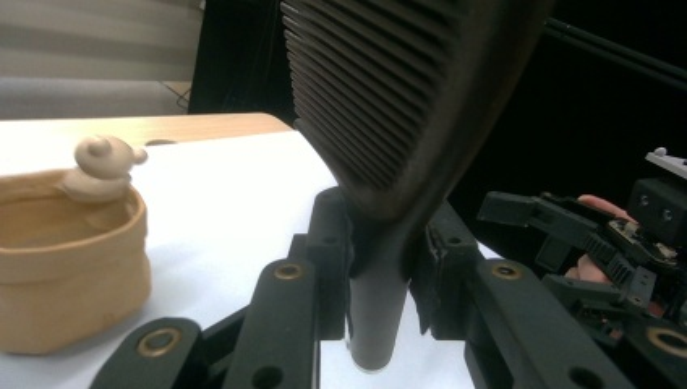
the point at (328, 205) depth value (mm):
97
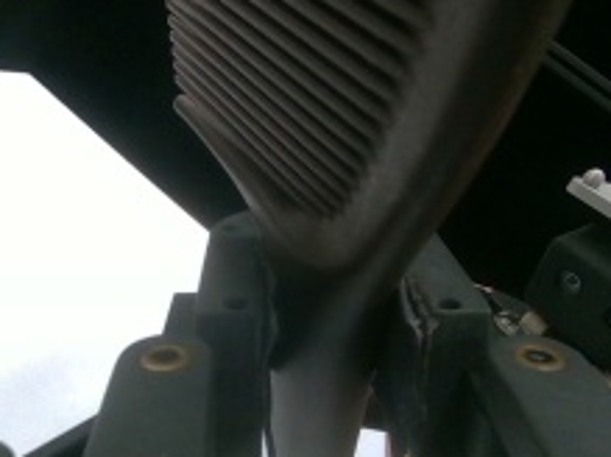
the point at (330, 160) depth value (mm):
73
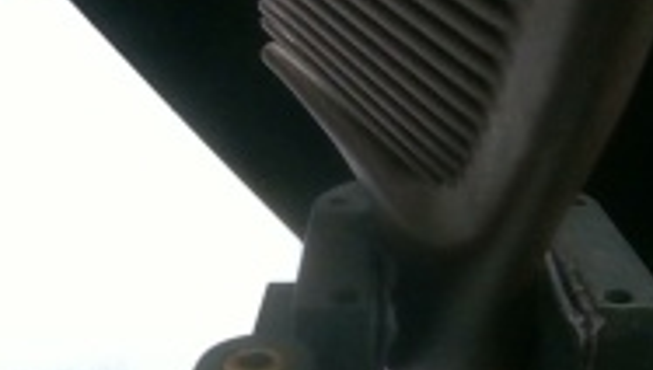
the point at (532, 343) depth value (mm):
88
